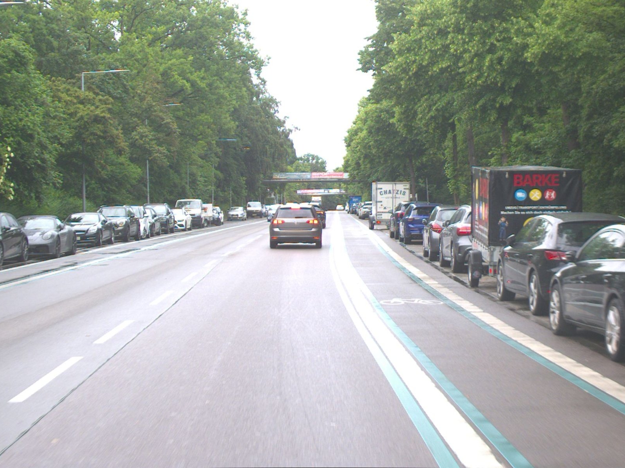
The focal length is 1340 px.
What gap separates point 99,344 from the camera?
14.8 meters

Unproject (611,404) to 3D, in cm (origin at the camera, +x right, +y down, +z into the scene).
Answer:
(235, 133, 1051)

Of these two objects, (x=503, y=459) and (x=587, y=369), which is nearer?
(x=503, y=459)

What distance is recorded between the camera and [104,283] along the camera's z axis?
1029 inches

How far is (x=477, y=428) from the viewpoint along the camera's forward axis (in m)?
9.24

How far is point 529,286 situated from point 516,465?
1229cm

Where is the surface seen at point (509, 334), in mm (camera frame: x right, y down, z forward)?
(2350, 1196, 15936)

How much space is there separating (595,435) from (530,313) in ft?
33.2

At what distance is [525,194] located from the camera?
23.4 metres

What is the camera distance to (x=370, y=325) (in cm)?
1713

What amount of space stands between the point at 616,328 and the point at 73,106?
4327 centimetres

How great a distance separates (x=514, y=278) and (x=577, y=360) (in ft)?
26.2

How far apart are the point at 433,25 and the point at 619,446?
39873 millimetres

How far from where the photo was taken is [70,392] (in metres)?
10.9

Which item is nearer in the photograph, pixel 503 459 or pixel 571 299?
pixel 503 459

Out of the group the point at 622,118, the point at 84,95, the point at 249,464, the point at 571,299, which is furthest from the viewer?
the point at 84,95

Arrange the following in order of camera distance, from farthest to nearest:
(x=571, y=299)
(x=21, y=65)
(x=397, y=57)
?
(x=397, y=57) > (x=21, y=65) > (x=571, y=299)

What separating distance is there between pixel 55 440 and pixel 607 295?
7188 mm

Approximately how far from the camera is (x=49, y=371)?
12.2m

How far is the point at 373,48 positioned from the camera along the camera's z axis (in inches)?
2206

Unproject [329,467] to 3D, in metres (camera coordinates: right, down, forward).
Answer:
(0.10, 1.37, 7.90)

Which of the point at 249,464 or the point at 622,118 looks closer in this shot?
the point at 249,464

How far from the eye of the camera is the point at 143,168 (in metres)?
73.3
